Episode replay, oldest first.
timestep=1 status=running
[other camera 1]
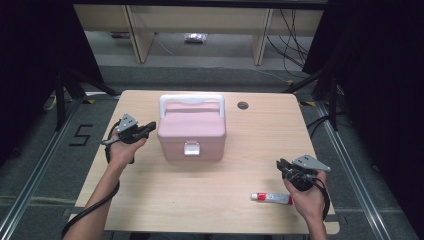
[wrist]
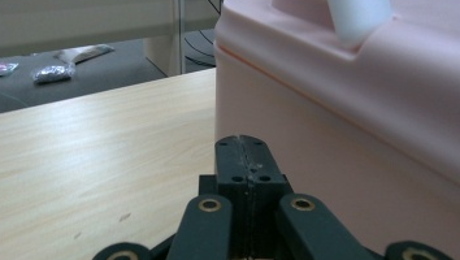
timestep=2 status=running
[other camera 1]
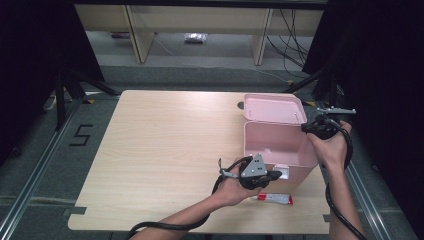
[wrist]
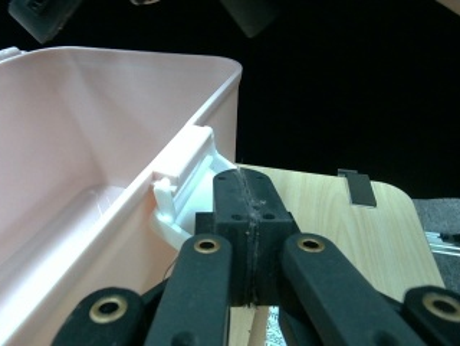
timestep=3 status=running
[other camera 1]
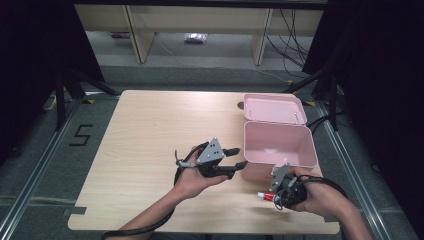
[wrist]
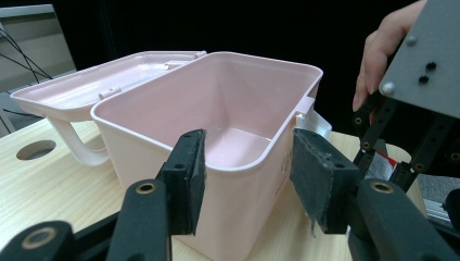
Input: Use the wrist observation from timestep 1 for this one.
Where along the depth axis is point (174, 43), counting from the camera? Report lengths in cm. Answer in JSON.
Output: {"result_cm": 160.3}
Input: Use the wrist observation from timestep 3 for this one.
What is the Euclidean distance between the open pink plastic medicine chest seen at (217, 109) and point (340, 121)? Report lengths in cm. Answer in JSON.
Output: {"result_cm": 84.8}
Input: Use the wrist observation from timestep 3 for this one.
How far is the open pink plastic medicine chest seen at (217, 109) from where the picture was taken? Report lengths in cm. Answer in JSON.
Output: {"result_cm": 38.7}
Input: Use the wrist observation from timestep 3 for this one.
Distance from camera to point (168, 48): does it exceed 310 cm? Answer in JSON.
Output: {"result": false}
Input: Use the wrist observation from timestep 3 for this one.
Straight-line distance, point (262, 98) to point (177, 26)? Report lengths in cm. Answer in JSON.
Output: {"result_cm": 98.8}
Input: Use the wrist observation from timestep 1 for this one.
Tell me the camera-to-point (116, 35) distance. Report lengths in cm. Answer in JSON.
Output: {"result_cm": 138.1}
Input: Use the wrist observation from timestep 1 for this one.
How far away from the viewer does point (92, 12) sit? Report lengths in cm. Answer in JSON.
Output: {"result_cm": 125.8}
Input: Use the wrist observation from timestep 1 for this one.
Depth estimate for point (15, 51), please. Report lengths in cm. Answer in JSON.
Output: {"result_cm": 113.1}
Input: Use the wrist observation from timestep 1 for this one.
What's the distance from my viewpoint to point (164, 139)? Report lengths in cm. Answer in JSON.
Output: {"result_cm": 27.4}
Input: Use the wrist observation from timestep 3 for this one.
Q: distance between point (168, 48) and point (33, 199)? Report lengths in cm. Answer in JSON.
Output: {"result_cm": 111.8}
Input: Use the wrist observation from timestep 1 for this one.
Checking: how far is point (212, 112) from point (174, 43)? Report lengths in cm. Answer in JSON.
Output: {"result_cm": 139.1}
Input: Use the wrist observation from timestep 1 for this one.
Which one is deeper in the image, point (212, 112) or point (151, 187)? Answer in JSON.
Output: {"result": "point (212, 112)"}
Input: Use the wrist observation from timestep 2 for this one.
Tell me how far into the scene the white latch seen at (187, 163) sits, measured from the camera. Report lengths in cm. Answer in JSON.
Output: {"result_cm": 8.7}
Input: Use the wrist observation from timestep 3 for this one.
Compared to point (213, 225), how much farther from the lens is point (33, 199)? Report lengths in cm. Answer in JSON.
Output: {"result_cm": 10.0}
